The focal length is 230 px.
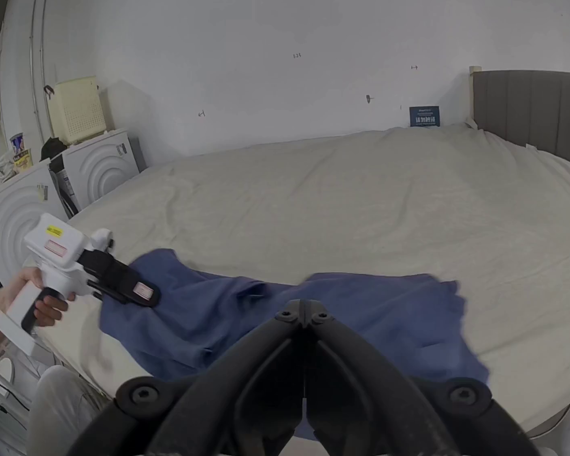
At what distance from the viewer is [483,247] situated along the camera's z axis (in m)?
0.259

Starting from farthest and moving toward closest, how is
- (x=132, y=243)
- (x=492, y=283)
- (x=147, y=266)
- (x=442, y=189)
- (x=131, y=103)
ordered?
(x=131, y=103), (x=132, y=243), (x=442, y=189), (x=147, y=266), (x=492, y=283)

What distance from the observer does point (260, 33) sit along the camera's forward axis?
36.15 inches

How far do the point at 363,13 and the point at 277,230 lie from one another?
1171 mm

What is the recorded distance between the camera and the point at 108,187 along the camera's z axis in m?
1.171

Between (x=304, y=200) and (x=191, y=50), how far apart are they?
4.170 ft

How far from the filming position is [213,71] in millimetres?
1083

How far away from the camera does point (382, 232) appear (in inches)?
14.11

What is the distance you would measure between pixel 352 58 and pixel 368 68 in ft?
0.314

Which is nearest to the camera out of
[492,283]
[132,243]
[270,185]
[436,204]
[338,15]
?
[492,283]

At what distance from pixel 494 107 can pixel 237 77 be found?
4.304ft

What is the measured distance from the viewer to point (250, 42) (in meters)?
0.956

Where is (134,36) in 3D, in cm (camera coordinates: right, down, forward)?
(-111.0, -128.2, 100.2)

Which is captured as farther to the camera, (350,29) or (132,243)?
(350,29)

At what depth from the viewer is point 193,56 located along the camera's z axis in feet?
3.431

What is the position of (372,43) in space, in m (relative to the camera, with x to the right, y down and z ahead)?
(0.425, -0.908, 0.836)

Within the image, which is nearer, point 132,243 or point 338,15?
point 132,243

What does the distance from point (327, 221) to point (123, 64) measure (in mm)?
1870

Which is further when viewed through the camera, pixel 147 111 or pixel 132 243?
pixel 147 111

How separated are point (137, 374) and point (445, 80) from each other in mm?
1511

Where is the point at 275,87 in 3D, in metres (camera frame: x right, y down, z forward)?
(-0.065, -0.744, 1.072)

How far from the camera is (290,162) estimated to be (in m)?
0.768

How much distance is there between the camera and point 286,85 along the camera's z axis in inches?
41.51
